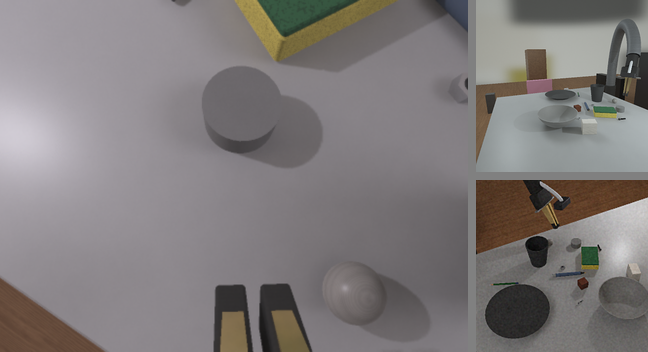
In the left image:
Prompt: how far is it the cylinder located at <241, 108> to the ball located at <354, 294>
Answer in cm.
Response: approx 10.4 centimetres

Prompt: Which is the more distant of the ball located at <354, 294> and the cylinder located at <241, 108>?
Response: The more distant is the cylinder.

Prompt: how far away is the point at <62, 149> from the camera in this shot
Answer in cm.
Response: Roughly 16.8 centimetres from the viewpoint.

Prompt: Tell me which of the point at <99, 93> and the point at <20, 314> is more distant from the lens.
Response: The point at <20, 314> is deeper.

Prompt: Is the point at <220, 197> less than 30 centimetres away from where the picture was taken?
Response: yes

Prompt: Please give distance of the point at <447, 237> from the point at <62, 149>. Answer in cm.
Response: I'd say 22.9 centimetres.

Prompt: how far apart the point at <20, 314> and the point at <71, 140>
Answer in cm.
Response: I get 88.1 centimetres.

